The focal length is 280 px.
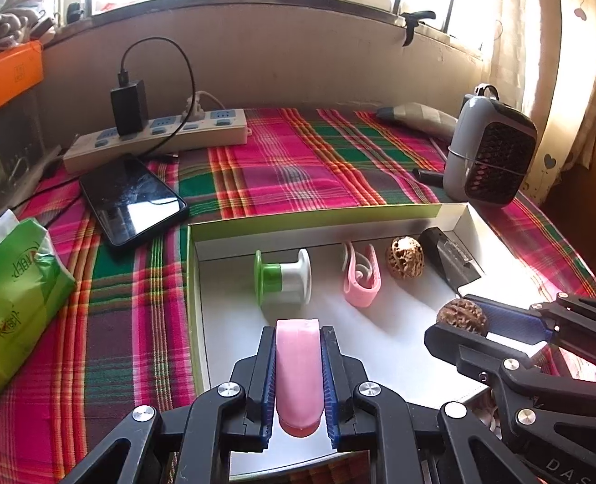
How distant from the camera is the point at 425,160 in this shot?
37.4 cm

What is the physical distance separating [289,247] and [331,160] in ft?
0.543

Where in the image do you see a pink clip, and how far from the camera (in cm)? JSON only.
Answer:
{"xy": [297, 377], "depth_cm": 9.4}

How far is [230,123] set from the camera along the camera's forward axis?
319 mm

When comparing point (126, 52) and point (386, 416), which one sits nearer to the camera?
point (386, 416)

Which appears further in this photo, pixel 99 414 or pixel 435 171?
pixel 435 171

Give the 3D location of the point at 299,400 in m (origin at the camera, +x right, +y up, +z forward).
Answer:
(0.001, -0.057, 0.089)

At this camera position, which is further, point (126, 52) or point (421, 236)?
point (126, 52)

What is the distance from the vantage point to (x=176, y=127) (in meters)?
0.313

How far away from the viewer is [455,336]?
0.350 ft

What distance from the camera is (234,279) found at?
185 millimetres

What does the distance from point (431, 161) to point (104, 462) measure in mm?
455

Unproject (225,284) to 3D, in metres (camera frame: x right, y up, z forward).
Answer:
(-0.049, -0.028, 0.181)

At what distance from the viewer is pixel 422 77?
495 mm

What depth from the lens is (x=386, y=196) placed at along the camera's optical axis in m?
0.282

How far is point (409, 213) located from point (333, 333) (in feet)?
0.476

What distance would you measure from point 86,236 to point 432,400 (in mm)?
299

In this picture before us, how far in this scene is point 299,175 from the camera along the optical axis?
0.290 m
